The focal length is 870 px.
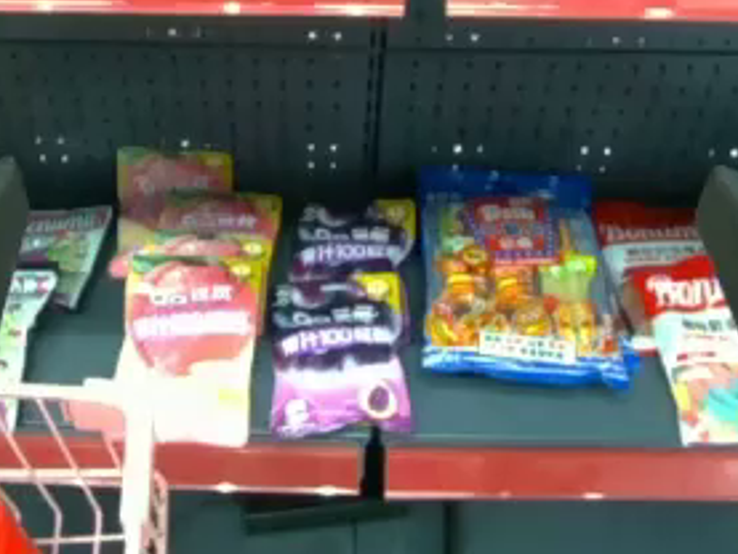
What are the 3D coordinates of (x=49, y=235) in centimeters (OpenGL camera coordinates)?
(-29.6, 3.8, -78.1)

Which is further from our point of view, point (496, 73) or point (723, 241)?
point (496, 73)

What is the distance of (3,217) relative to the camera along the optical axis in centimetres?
11.3

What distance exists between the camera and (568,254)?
747 millimetres

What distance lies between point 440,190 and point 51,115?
0.362 metres

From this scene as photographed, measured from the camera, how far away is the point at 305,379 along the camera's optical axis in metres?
0.669

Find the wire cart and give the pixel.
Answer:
(91,512)

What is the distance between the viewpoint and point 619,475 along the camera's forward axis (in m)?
0.676

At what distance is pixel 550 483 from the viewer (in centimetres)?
68.0

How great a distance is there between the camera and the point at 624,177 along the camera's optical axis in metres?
0.848

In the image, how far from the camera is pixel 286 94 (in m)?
0.760

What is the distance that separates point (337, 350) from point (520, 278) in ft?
0.543

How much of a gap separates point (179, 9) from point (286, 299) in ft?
1.296

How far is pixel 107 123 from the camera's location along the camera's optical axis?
30.50 inches

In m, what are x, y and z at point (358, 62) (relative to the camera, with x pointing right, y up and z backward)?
(-0.009, 0.185, -0.740)

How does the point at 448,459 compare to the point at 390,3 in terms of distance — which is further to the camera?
the point at 448,459

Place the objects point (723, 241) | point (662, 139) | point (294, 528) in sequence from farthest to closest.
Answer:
point (294, 528), point (662, 139), point (723, 241)

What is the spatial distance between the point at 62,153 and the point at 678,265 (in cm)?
56.0
